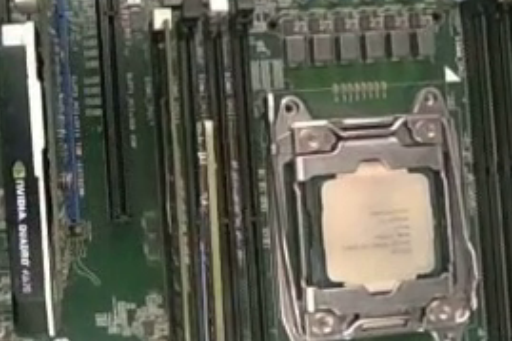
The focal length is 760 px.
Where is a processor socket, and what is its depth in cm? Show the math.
Location: (372, 227)
Endpoints: (360, 119), (383, 335)
Apparent size = sqrt((383 - 360)**2 + (335 - 119)**2) = 217 px
True size ~ 8.3 cm
Depth = focal length * true size / apparent size = 760 * 8.3 / 217 = 29.1 cm
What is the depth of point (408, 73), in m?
0.296
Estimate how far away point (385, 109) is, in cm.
29.4
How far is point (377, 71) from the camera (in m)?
0.295
